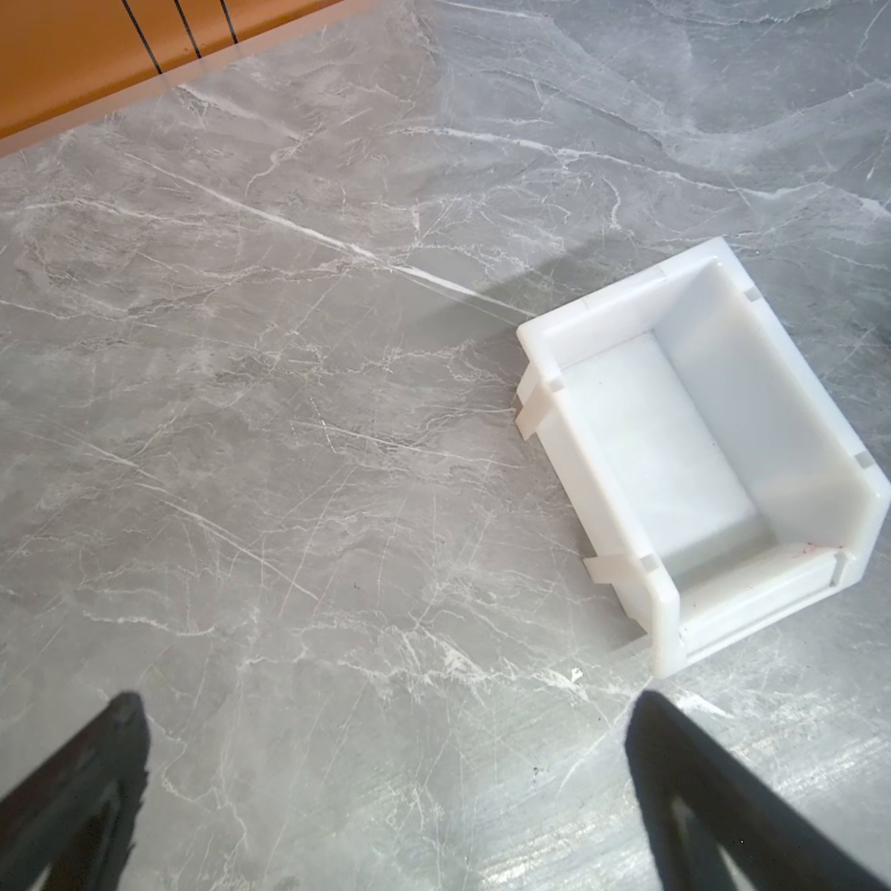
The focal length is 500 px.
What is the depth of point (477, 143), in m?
0.38
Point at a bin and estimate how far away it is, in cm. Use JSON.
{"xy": [721, 361], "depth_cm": 28.7}
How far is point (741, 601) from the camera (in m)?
0.25
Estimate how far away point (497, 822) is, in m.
0.27
